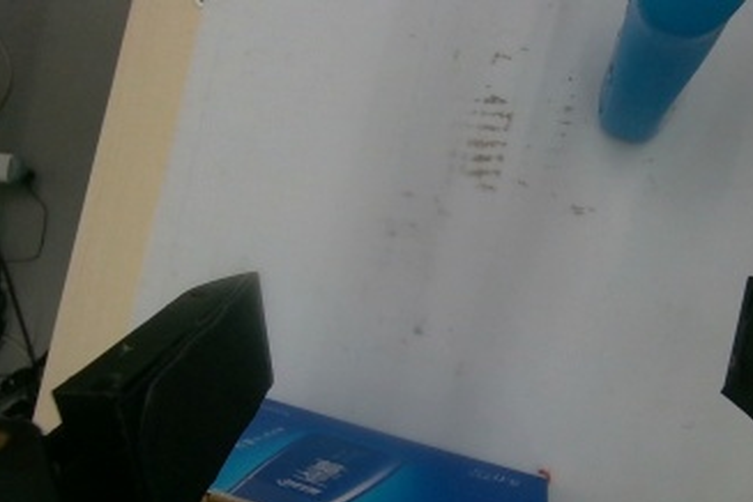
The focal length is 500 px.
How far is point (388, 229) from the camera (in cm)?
37.9
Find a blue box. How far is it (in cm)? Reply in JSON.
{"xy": [378, 489], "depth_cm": 26.8}
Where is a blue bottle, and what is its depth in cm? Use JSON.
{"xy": [657, 70], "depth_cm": 24.7}
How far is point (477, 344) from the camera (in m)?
0.360
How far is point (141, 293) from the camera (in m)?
0.416
